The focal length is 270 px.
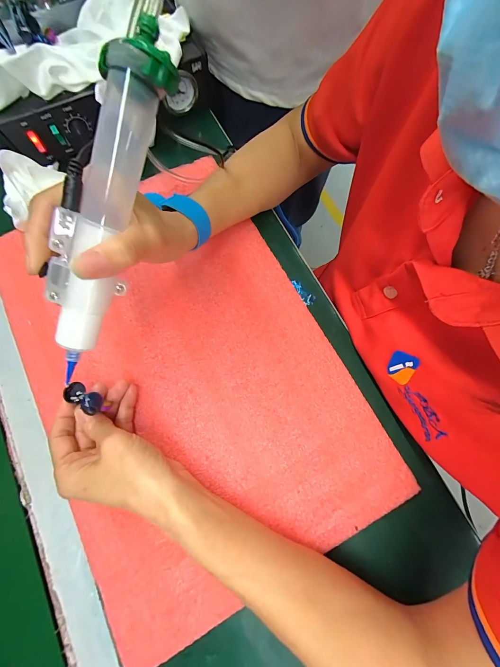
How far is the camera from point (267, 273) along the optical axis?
28.8 cm

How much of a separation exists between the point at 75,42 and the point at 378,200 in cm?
36.1

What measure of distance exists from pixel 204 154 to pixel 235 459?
34.0 centimetres

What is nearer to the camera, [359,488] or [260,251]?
[359,488]

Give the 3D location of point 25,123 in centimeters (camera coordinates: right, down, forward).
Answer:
(-22.8, -21.3, 27.8)

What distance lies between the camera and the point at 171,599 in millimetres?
213

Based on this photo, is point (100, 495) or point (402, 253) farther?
point (402, 253)

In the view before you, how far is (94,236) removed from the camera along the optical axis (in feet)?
0.50

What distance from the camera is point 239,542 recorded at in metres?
0.18

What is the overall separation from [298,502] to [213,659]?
0.13 meters

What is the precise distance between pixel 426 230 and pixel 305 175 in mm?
195

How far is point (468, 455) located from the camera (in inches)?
6.85

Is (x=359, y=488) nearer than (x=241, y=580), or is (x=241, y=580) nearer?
(x=241, y=580)

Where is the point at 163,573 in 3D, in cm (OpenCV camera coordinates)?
(-6.9, 19.0, 21.7)

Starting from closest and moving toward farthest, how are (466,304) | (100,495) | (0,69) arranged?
(466,304) → (100,495) → (0,69)

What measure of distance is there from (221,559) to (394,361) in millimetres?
191

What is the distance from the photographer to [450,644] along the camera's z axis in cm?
16.8

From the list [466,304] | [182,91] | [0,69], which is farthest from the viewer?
[182,91]

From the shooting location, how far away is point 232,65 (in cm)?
31.0

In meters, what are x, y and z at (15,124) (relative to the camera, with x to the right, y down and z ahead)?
(-0.237, -0.210, 0.277)

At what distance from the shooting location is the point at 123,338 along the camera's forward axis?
10.52 inches

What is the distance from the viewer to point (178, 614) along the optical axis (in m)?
0.21
